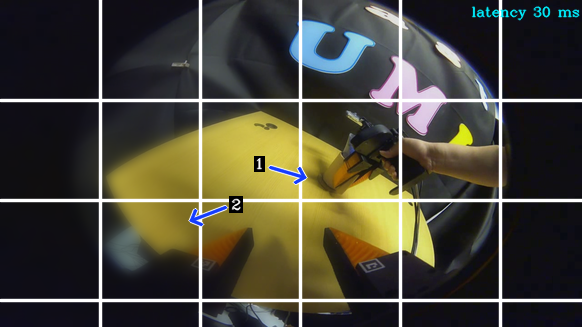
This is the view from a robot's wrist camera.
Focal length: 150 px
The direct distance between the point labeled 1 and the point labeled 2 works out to 31.0 cm.
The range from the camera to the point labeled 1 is 40.8 cm.
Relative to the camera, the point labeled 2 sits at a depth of 17.7 cm.
